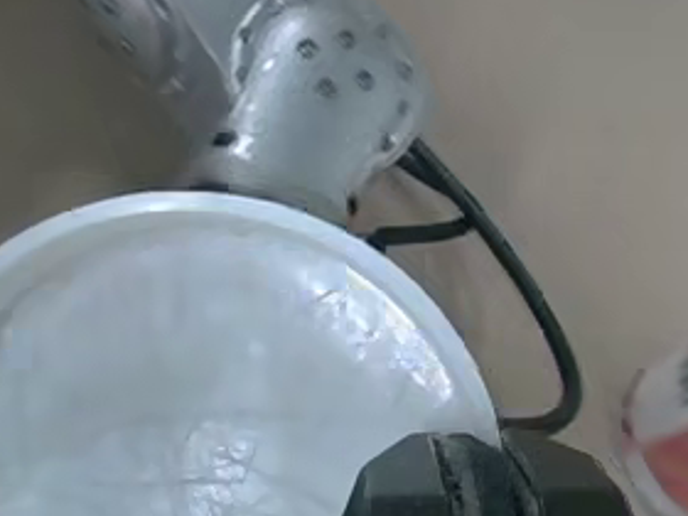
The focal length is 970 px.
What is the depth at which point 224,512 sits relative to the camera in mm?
109

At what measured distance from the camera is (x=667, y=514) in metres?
0.33

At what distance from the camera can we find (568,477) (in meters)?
0.07

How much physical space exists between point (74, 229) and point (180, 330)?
16mm

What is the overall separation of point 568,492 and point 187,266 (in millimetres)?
54

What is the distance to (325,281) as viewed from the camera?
110mm

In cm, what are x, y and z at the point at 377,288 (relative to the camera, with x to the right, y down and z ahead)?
(0.4, 0.4, 10.9)

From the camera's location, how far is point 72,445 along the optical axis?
11.0 centimetres

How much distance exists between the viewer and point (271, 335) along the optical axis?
11.0 centimetres

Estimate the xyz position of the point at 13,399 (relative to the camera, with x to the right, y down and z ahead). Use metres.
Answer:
(-0.037, 0.016, 0.109)

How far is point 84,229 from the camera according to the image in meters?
0.11

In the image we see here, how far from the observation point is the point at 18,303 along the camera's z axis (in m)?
0.11

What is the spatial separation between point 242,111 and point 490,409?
0.17 meters

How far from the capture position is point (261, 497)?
0.11 m

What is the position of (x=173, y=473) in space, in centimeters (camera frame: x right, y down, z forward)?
(-2.0, 2.5, 11.0)
